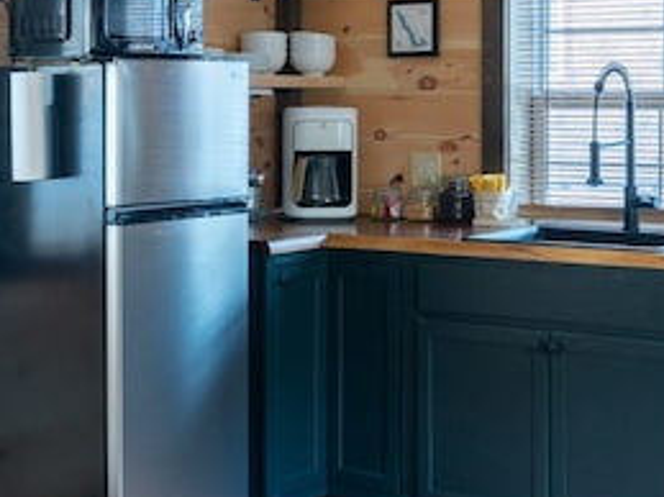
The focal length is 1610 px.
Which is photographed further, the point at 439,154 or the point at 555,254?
the point at 439,154

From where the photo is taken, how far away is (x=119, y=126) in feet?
13.2

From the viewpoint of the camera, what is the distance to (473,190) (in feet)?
16.4

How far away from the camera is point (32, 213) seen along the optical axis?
13.8 feet

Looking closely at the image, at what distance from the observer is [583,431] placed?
4.31 meters

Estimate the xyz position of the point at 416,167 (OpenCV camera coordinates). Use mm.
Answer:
(277, -265, 5260)

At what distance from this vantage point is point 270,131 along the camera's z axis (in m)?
5.45

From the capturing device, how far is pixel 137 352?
411cm

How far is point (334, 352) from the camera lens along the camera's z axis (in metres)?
4.77

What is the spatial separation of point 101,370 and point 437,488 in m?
1.10

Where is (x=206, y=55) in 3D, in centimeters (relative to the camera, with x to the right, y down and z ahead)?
(-35, -54, 443)

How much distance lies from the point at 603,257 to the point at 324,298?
0.92 meters

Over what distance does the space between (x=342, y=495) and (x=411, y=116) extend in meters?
1.27

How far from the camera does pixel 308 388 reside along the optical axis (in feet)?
15.5

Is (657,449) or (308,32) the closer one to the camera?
(657,449)

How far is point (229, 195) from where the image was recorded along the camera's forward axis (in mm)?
4368

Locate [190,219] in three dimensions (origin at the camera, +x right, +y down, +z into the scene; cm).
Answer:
(-37, -8, 423)

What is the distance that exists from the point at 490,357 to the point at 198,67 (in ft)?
3.72

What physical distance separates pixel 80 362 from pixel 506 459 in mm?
1206

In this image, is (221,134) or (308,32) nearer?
(221,134)

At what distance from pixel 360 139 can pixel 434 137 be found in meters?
0.30
